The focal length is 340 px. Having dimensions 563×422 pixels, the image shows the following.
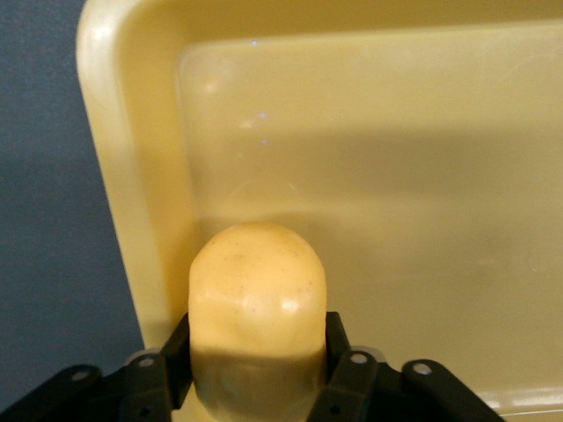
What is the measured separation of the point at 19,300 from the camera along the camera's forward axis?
16.6 cm

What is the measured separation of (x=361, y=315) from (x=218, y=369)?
0.09 metres

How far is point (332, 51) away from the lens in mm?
144

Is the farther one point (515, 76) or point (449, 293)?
point (449, 293)

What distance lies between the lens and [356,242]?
0.562 feet

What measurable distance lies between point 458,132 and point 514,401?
6.71 inches

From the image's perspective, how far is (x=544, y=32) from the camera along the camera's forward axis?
0.475 ft

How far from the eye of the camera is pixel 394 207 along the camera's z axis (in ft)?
0.55

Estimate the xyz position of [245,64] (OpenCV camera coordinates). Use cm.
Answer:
(-1.6, -6.4, 14.4)

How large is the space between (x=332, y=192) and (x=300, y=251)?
4.5 centimetres

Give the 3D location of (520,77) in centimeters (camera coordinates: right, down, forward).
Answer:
(10.5, -6.1, 15.0)

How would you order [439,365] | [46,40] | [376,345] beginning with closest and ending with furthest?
[439,365], [46,40], [376,345]

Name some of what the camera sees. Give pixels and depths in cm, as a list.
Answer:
- tray (396, 176): 16.2 cm
- potato (257, 291): 11.7 cm

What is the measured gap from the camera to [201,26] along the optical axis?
133mm

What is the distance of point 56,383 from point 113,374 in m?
0.02

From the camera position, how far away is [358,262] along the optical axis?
17.5 centimetres

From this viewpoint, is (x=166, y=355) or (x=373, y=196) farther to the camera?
(x=373, y=196)

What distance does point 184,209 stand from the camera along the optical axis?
15.8cm
